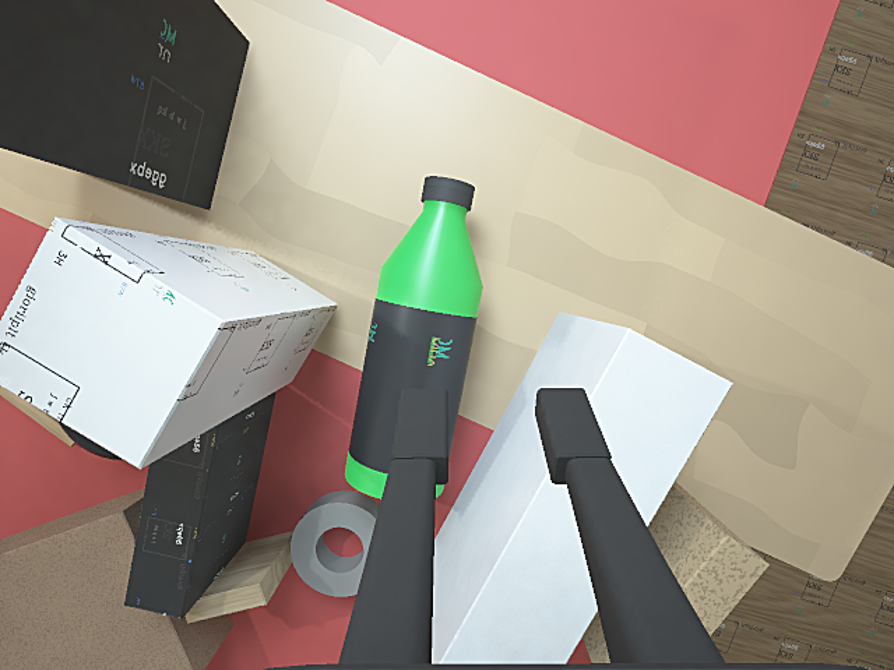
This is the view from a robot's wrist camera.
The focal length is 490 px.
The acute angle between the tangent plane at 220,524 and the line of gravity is 0 degrees.
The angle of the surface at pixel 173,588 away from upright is 90 degrees.
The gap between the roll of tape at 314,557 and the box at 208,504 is 3.5 cm.
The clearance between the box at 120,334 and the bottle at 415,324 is 2.9 cm.
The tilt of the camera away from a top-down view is 6 degrees.
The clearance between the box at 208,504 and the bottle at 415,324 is 6.0 cm.
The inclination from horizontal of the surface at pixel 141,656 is 0 degrees.
